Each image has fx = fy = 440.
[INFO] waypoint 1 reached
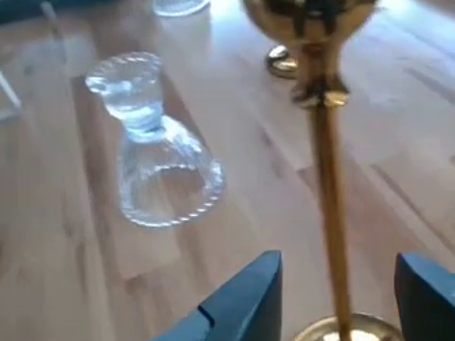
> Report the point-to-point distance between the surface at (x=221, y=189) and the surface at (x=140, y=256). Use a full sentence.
The estimated distance from the surface at (x=140, y=256) to the surface at (x=221, y=189) is 67 mm.
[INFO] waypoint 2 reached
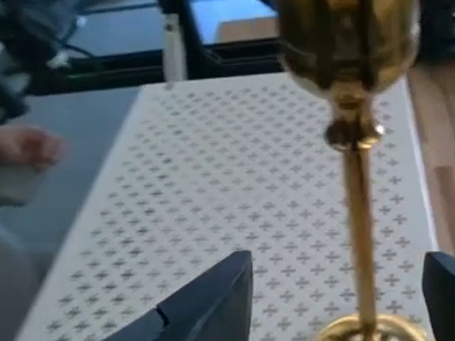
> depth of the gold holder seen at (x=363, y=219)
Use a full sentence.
The distance from the camera to the gold holder seen at (x=363, y=219) is 107 mm.
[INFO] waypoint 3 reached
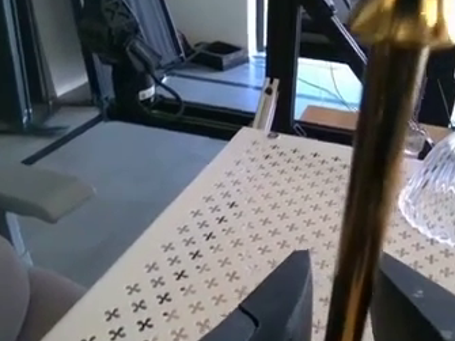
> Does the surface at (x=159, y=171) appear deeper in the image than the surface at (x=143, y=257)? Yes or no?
Yes.
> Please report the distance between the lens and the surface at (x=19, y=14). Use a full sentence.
Along the camera's viewing axis, the surface at (x=19, y=14) is 2560 mm out.
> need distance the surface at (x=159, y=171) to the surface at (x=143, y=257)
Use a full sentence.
From the surface at (x=159, y=171) to the surface at (x=143, y=257) it is 1992 mm.
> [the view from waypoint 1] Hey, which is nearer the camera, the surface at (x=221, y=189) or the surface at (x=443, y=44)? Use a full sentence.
Looking at the surface at (x=221, y=189) and the surface at (x=443, y=44), what sits nearer the lens is the surface at (x=221, y=189).
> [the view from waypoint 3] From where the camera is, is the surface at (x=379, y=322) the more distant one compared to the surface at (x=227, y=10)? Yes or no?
No.
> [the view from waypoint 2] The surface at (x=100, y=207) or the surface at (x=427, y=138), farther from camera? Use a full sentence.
Checking the surface at (x=100, y=207) against the surface at (x=427, y=138), the farther from the camera turns out to be the surface at (x=427, y=138).
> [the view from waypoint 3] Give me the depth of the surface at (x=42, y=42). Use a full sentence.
The surface at (x=42, y=42) sits 2764 mm from the camera.
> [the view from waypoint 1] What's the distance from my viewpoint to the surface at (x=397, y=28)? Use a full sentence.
The photo places the surface at (x=397, y=28) at a depth of 420 mm.
